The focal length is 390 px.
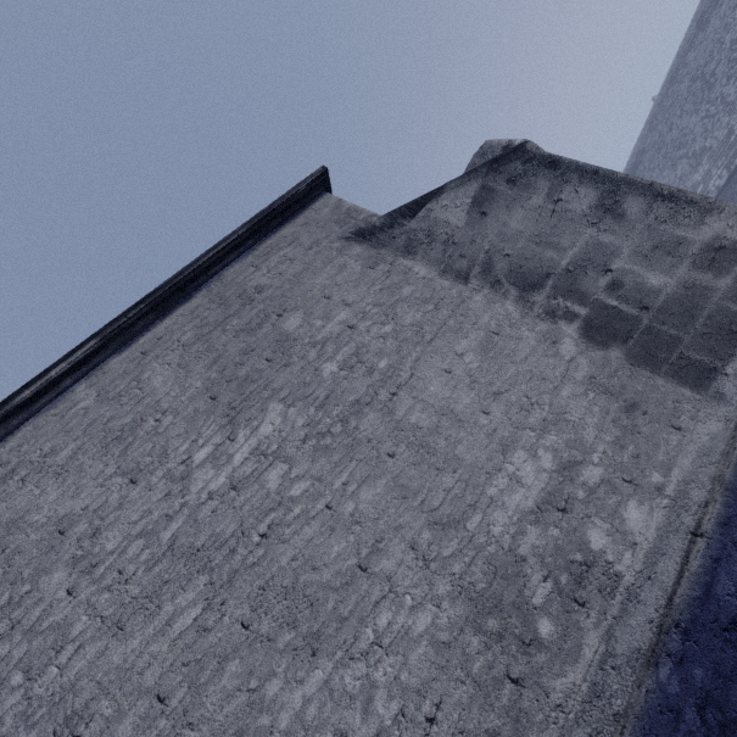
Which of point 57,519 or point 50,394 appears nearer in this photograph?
point 57,519

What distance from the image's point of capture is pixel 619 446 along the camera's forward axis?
312 cm

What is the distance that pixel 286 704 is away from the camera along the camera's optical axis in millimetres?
2451

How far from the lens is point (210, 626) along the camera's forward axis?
2735 millimetres

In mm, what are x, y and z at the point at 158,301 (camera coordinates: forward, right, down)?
(4422, -2387, -765)

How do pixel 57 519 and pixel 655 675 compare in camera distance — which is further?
pixel 57 519

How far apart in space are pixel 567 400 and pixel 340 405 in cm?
199

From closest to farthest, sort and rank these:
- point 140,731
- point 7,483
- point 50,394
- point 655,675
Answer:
point 655,675 → point 140,731 → point 7,483 → point 50,394

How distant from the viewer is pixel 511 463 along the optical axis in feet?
10.3

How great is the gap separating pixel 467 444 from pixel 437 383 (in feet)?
2.09

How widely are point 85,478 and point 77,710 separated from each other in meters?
1.71

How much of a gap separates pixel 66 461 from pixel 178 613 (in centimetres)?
189

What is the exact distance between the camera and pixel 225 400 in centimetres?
378

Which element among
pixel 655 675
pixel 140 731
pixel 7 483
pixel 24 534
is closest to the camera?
pixel 655 675

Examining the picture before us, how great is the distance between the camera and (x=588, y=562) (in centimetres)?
271

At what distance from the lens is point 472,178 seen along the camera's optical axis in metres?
4.11

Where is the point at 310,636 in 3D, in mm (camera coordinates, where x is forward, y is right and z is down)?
(2640, -401, 1839)

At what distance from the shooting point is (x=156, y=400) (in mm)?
3868

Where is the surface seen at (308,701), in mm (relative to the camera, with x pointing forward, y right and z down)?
(2449, -381, 2124)

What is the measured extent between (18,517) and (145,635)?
1692mm

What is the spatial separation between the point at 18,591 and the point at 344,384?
3.08 metres

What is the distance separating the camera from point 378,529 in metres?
2.97

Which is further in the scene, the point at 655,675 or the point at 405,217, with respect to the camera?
the point at 405,217
